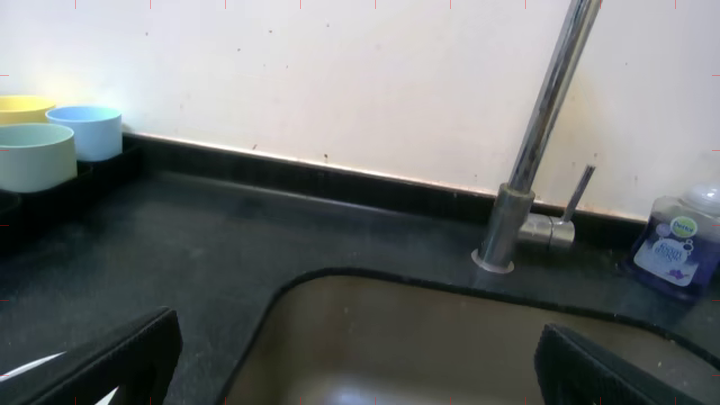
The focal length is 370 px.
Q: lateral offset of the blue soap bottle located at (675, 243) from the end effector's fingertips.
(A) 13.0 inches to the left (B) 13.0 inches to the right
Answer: (B)
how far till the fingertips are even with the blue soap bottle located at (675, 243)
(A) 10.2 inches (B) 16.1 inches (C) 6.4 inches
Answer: (A)
